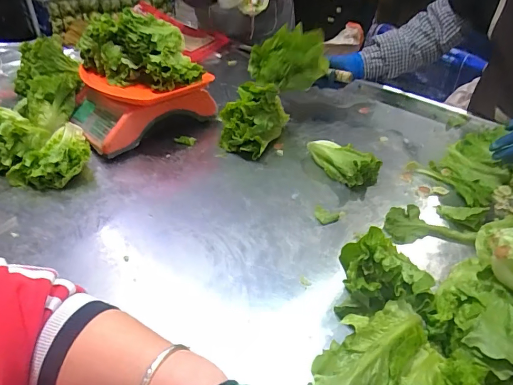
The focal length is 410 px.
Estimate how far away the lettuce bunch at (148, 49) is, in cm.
92.1
